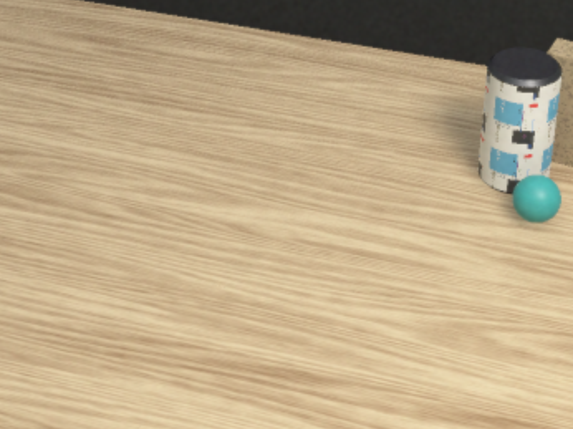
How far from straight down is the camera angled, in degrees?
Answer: 53 deg.
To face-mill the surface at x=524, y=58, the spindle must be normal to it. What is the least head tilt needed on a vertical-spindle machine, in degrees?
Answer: 0 deg.
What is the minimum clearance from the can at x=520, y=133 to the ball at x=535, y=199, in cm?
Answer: 1.1 cm.
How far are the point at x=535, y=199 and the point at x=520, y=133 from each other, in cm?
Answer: 6.2 cm.
